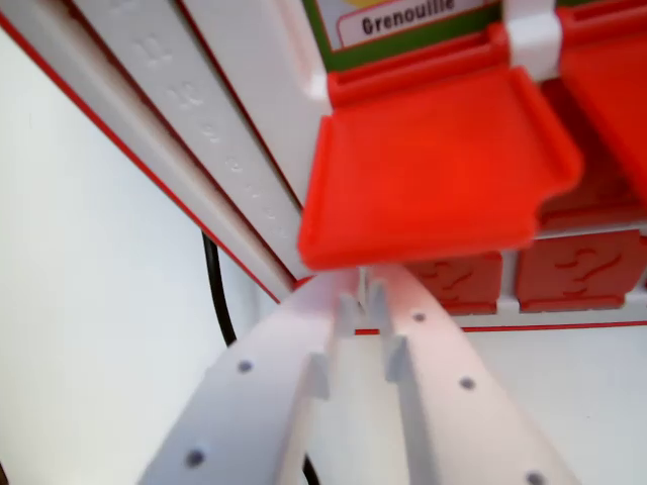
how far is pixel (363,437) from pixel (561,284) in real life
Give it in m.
0.098 meters
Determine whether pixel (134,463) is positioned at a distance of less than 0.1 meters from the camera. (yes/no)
No
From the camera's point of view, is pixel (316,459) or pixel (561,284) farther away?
Pixel (316,459)
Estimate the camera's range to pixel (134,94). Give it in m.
0.062 meters
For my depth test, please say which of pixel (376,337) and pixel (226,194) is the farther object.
Pixel (376,337)
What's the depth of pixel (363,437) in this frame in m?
0.143 meters
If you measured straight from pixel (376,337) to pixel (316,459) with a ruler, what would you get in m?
0.062 meters
